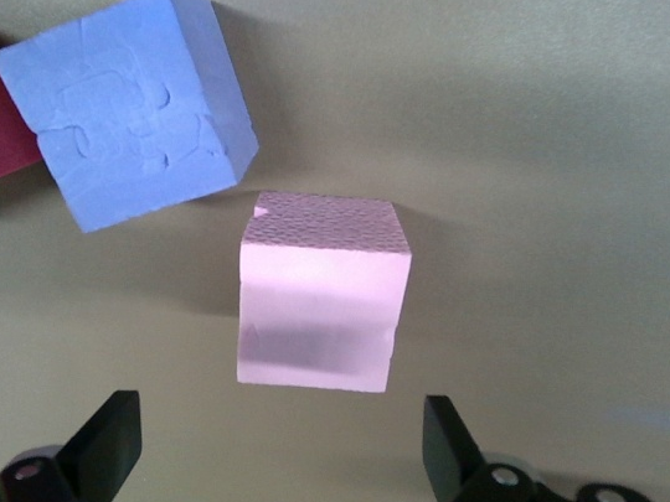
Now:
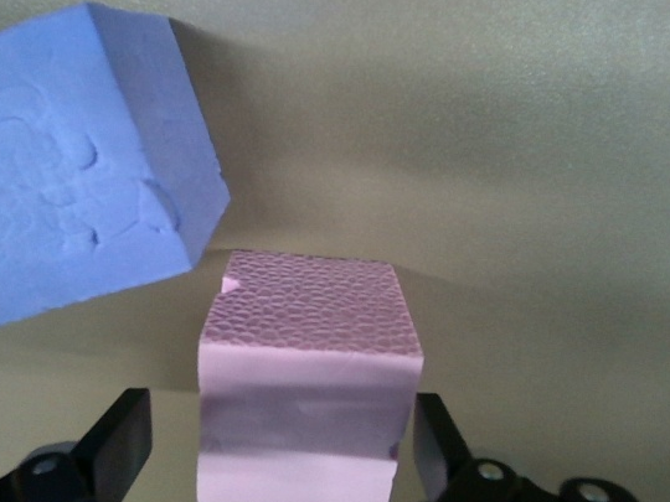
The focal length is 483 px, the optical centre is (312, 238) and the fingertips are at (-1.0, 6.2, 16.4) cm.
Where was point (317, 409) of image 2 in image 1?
[330, 298]
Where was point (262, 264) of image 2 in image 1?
[285, 199]
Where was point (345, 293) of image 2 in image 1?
[352, 218]
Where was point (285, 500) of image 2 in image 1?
[306, 377]
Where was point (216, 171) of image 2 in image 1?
[248, 123]
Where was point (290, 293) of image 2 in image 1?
[308, 217]
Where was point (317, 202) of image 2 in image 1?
[328, 150]
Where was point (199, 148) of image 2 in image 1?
[236, 102]
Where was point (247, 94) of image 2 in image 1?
[272, 61]
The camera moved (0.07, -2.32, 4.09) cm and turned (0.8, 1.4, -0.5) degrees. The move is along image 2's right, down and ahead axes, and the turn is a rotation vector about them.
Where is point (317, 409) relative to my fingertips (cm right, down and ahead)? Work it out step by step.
Same point in image 1: (330, 298)
Lens distortion: small
With the camera's turn undone = (330, 298) rotated by (-0.8, -1.4, 0.5) degrees = (318, 305)
Disparity in y = 305 − 409 = -104 px
Pixels from centre = 305 − 238 = 67 px
Depth = (focal length × move down − pixels from centre × move ahead) / disparity = (483 × (-2.32) − 67 × 4.09) / (-104) = (-1120.56 − 274.03) / (-104) = -1394.59 / (-104) = 13.4 cm
Right of the camera = (x − centre x) × depth / focal length = (317 − 312) × 13.4 / 483 = 0.1 cm
Down from the camera = (y − centre y) × depth / focal length = (409 − 238) × 13.4 / 483 = 4.7 cm
Offset = (right, down, depth) − fingertips = (0.1, 4.7, 13.4) − (-1.0, 6.2, 16.4) = (1.1, -1.5, -3.0) cm
Between the fingers? maybe
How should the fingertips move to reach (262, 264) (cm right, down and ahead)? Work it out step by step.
Same point in image 1: (285, 199)
Lens distortion: small
With the camera's turn undone = (285, 199) rotated by (-0.8, -1.4, 0.5) degrees = (273, 205)
Disparity in y = 205 − 264 = -59 px
Pixels from centre = 205 − 238 = -33 px
Depth = (focal length × move down − pixels from centre × move ahead) / disparity = (483 × (-2.32) − (-33) × 4.09) / (-59) = (-1120.56 − (-134.97)) / (-59) = -985.59 / (-59) = 16.7 cm
Right of the camera = (x − centre x) × depth / focal length = (262 − 312) × 16.7 / 483 = -1.7 cm
Down from the camera = (y − centre y) × depth / focal length = (264 − 238) × 16.7 / 483 = 0.9 cm
Offset = (right, down, depth) − fingertips = (-1.7, 0.9, 16.7) − (-1.0, 6.2, 16.4) = (-0.7, -5.3, 0.3) cm
Between the fingers? no
